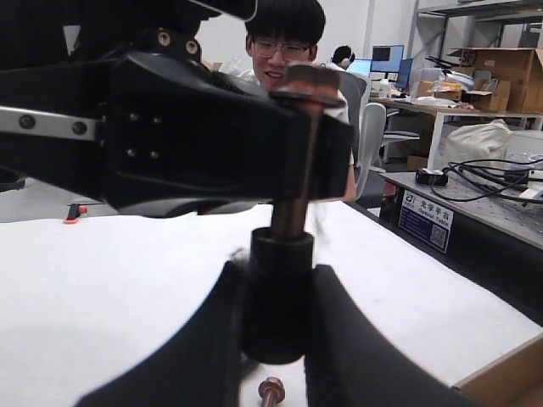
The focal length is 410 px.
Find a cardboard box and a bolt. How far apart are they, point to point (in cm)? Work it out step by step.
Cardboard box: pixel (490, 93), depth ≈ 269.8 cm
Bolt: pixel (270, 389), depth ≈ 30.3 cm
Offset across the image ≈ 157.0 cm
Depth offset = 269.8 - 30.3 = 239.5 cm
Total distance = √(offset across the image² + depth offset²) = √(157.0² + 239.5²) = 286.4 cm
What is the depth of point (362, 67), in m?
3.622
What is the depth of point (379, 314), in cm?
42.5
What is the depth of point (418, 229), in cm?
67.9
